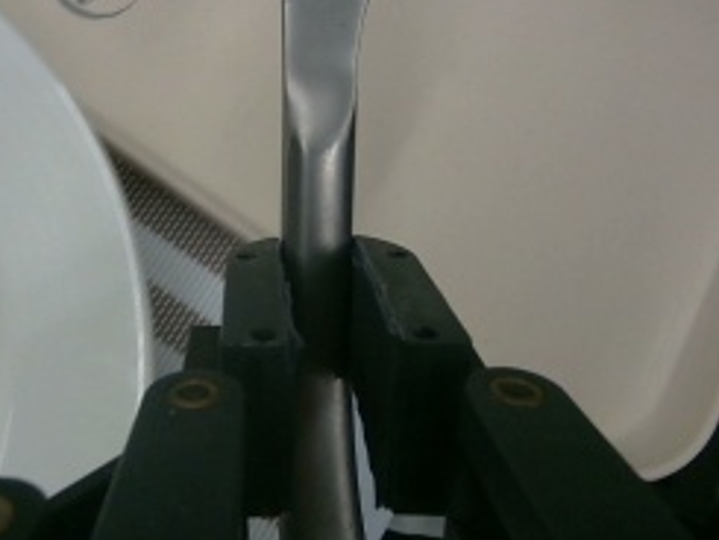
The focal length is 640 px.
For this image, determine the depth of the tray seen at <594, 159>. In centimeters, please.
21.4
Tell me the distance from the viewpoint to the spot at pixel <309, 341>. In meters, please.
0.092
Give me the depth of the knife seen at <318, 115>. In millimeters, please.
92
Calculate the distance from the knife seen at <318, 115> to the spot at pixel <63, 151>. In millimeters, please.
69
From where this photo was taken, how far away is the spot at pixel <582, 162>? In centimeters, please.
21.2
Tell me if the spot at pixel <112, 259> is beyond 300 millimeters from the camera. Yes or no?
no
